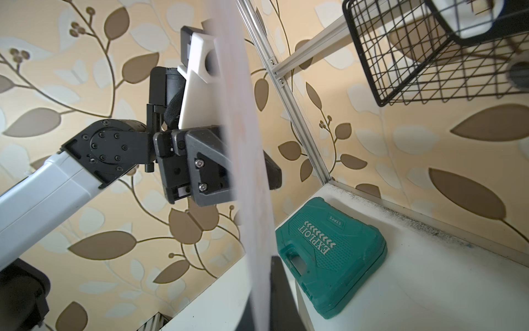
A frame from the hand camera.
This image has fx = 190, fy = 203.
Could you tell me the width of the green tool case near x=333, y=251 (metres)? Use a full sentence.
From the image, the width of the green tool case near x=333, y=251 is estimated at 0.233 m.
